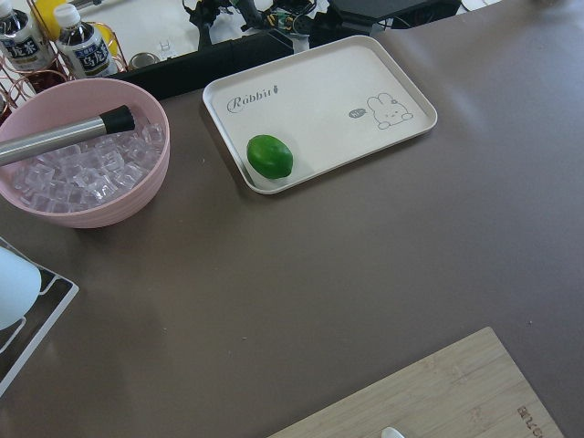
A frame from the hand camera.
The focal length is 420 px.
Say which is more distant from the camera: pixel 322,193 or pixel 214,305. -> Pixel 322,193.
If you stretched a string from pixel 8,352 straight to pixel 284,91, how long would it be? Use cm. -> About 49.9 centimetres.
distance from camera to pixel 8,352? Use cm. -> About 46.0 centimetres.
